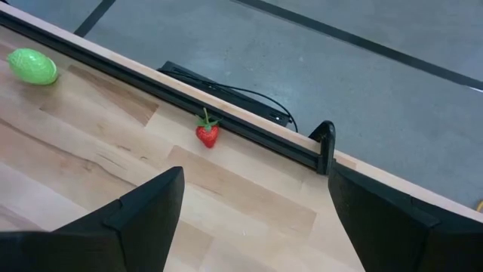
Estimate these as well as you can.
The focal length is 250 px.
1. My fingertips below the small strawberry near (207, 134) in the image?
yes
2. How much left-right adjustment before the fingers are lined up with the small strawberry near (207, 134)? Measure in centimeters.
5.7 cm left
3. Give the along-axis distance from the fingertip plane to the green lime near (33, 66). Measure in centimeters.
26.5 cm
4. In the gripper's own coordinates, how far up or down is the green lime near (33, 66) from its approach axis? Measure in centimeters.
2.7 cm up
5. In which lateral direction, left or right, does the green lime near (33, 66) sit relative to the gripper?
left
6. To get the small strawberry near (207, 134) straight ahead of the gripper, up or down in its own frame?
down
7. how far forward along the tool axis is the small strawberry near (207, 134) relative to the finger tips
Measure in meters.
0.224 m
